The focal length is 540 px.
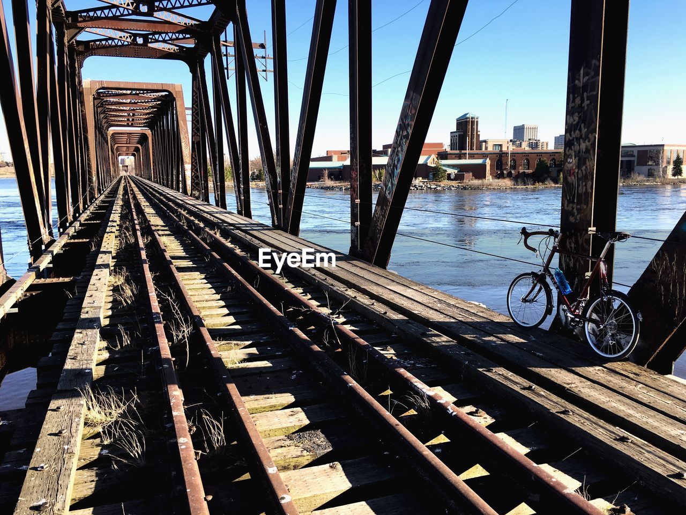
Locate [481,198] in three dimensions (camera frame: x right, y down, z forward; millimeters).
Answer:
(12886, -5508, 50281)

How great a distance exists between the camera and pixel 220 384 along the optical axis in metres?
3.69

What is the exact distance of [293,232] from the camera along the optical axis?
11820 millimetres

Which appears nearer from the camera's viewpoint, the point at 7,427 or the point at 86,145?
the point at 7,427

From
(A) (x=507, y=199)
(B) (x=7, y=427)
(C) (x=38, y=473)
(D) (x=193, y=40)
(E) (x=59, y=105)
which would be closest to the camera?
(C) (x=38, y=473)

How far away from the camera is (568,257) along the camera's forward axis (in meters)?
4.52

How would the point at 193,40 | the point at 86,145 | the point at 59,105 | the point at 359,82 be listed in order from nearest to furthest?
the point at 359,82, the point at 59,105, the point at 193,40, the point at 86,145

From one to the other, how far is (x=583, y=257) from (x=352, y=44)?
5.14 m

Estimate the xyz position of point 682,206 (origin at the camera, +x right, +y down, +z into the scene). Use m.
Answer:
(20.86, -3.15, 33.22)

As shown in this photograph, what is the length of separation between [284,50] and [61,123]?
7.74 metres

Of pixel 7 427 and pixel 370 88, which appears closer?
pixel 7 427

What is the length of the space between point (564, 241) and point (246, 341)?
291 cm

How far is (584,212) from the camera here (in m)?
4.25

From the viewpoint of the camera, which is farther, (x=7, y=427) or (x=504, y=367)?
(x=504, y=367)

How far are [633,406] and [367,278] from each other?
4.13m

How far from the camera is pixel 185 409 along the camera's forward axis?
3529mm

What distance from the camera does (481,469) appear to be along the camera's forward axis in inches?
110

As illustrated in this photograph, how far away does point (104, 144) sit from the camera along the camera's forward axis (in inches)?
2183

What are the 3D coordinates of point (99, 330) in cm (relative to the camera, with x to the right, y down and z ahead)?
(-224, 67, 496)

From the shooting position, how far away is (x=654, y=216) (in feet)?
87.8

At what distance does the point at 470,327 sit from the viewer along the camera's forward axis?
475cm

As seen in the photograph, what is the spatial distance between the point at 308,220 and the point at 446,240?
10.7 metres

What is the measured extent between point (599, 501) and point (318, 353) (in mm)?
2198
